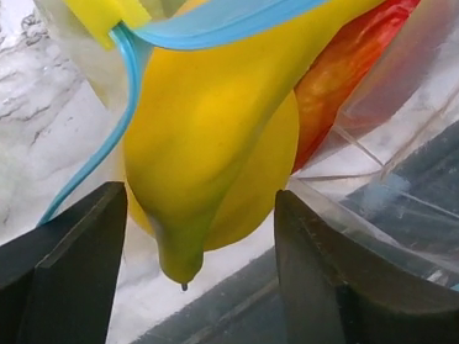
### fingers to the yellow toy banana @ (211, 123) how far
[a] 3.1 cm
[b] 4.9 cm
[c] 7.7 cm
[d] 12.2 cm
[a]

